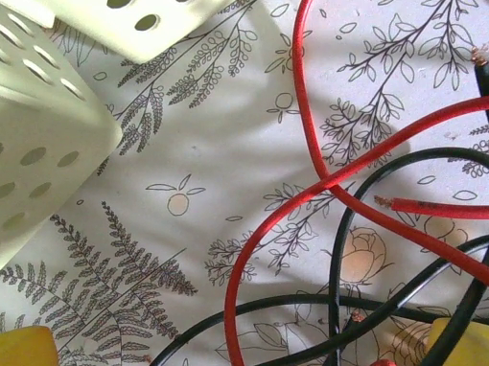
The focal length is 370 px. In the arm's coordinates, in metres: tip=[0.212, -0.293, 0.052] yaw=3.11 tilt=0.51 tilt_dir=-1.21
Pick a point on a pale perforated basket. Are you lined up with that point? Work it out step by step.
Pale perforated basket: pixel (17, 130)
Where the gripper would land: (261, 306)
Offset right in the image ≈ -0.052 m
Offset up in the image ≈ 0.053 m
Image right, in the arm's axes = (cos(yaw), sin(yaw)) = (cos(3.11), sin(3.11)) = (-1.000, 0.032)
Image up, in the arm's axes = (-sin(yaw), cos(yaw)) = (-0.032, -1.000)
Move = offset right * image right + offset up * image up = -0.052 * (-1.000, 0.032) + 0.053 * (-0.032, -1.000) = (0.050, -0.055) m
Target = tip + move = (0.212, -0.293) + (0.050, -0.055) = (0.262, -0.348) m
Length of the move = sqrt(0.050^2 + (-0.055)^2) = 0.074 m
Lined up (within 0.02 m)? 0.074 >= 0.02, so no
